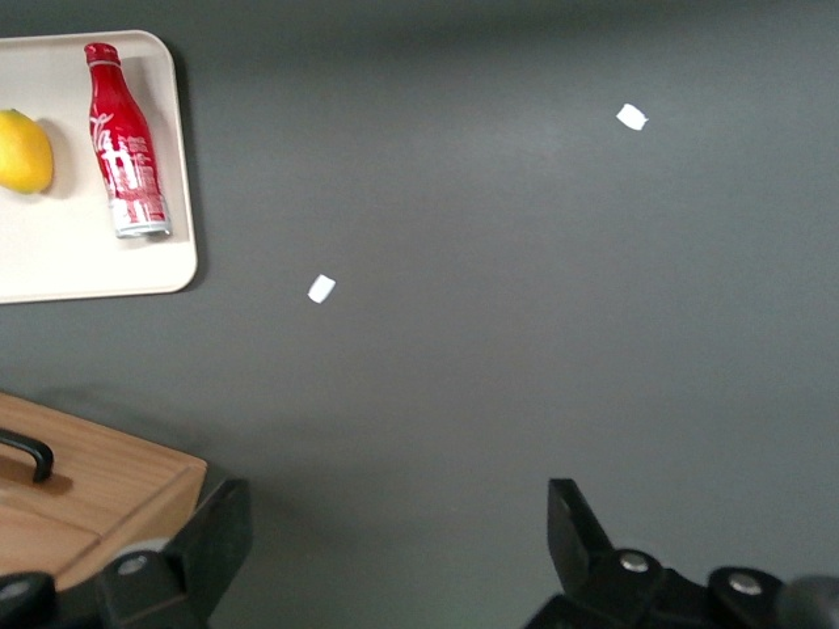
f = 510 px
how long is the coke bottle
18.8 cm

What's the straight distance from the tray at column 53, row 256 over to the coke bottle at column 123, row 143?
15.9 cm

